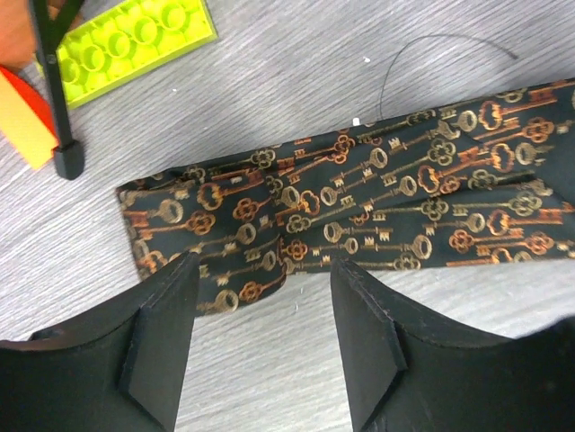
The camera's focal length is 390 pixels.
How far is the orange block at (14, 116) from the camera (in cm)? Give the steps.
Actual size ≈ 2.8 cm
Edge pixels: (0, 129), (39, 95)
Apparent size = √((39 − 0)² + (129 − 95)²) = 52 px
Depth = focal length × actual size ÷ apparent size = 390 × 2.8 ÷ 52 = 21.0 cm
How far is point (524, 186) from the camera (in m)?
0.17
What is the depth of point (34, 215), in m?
0.24
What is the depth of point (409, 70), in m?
0.18
